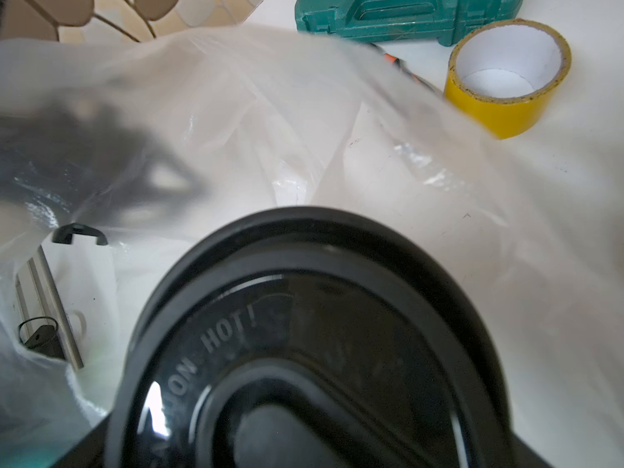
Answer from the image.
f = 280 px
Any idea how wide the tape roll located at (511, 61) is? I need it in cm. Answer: 8.9
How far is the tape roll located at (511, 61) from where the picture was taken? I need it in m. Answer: 0.278
